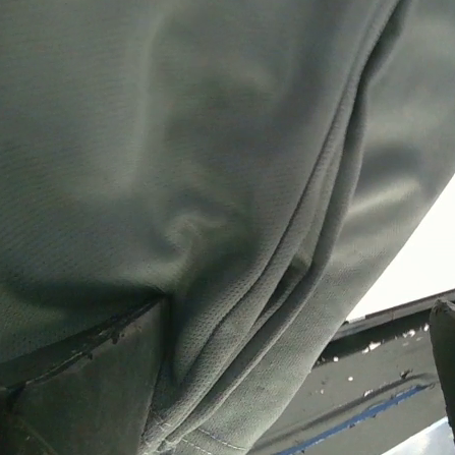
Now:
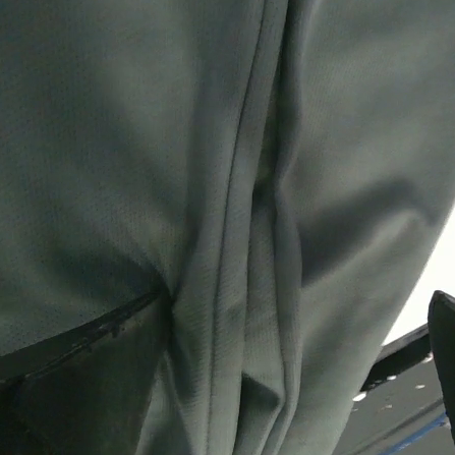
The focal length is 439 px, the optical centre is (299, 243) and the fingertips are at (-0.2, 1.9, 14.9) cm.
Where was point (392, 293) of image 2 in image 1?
[378, 253]
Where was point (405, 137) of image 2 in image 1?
[430, 116]
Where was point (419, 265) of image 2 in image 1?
[405, 236]
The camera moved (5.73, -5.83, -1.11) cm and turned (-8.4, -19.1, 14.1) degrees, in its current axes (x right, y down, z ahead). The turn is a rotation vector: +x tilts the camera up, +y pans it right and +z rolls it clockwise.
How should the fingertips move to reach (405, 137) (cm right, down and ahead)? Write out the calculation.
Same point in image 1: (430, 116)
Lens distortion: small
Without the rotation = (430, 116) rotated by (8.4, 19.1, -14.1) degrees = (573, -43)
Shift in y = -43 - 137 = -180 px
Pixels from centre = -43 - 243 = -286 px
Depth = (focal length * move down - pixels from centre * move ahead) / shift = (439 * (-5.83) - (-286) * (-1.11)) / (-180) = (-2559.37 - 317.46) / (-180) = -2876.83 / (-180) = 16.0 cm
Right of the camera = (x - centre x) * depth / focal length = (405 - 299) * 16.0 / 439 = 3.9 cm
Down from the camera = (y - centre y) * depth / focal length = (137 - 243) * 16.0 / 439 = -3.9 cm
From the fingertips = (right, down, depth) - fingertips = (3.9, -3.9, 16.0) - (-0.2, 1.9, 14.9) = (4.1, -5.8, 1.1) cm
Between the fingers? no
